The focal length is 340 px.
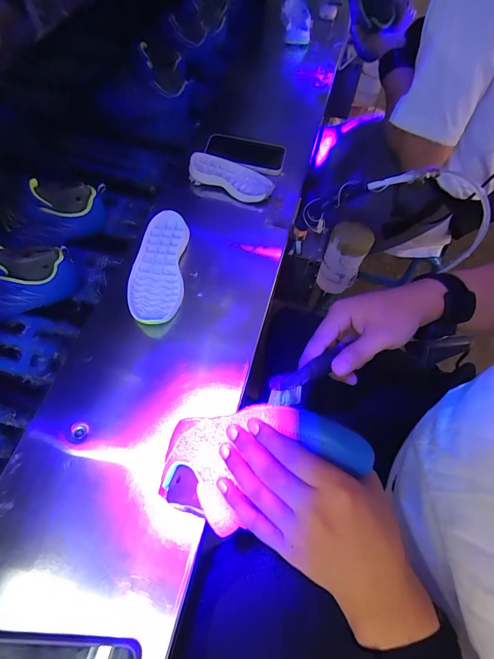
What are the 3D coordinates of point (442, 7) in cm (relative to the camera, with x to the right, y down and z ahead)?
(26.1, -42.9, 45.0)

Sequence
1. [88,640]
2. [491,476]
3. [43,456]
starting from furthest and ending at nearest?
[43,456]
[88,640]
[491,476]

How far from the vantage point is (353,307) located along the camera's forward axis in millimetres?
347

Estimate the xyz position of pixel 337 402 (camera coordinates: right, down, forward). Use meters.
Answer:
(0.142, 0.114, 0.527)

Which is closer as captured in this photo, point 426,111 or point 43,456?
point 43,456

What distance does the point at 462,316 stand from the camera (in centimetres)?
36.5

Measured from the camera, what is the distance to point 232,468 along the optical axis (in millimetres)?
284

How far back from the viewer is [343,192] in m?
0.488

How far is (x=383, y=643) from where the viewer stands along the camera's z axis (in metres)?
0.236

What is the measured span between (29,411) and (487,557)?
0.517 meters

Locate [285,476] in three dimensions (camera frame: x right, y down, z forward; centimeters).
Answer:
(2.9, 11.4, 26.2)

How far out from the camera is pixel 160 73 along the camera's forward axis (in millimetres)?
729

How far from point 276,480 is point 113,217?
1.840 ft

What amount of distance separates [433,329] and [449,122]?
0.381 m

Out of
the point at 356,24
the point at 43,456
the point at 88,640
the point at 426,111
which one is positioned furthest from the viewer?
the point at 356,24

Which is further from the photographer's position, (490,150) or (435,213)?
(435,213)

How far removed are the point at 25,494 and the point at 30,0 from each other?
104.8cm

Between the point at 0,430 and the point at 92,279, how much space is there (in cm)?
25.5

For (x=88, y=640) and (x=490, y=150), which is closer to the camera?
(x=88, y=640)

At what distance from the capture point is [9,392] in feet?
1.572

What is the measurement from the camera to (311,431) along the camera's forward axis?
10.77 inches

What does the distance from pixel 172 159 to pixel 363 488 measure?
0.704 meters

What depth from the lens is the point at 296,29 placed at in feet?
3.085
